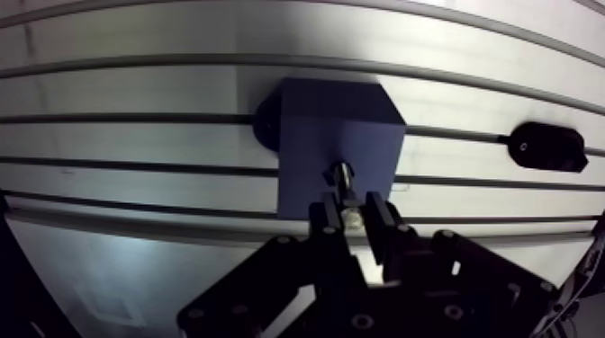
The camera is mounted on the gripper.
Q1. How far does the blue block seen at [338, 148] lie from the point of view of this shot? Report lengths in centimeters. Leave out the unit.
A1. 20.3

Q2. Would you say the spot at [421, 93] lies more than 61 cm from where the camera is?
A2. No.

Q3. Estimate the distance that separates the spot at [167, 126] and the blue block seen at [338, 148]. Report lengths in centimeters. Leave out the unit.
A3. 15.0

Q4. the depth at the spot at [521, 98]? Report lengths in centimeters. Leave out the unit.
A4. 25.0

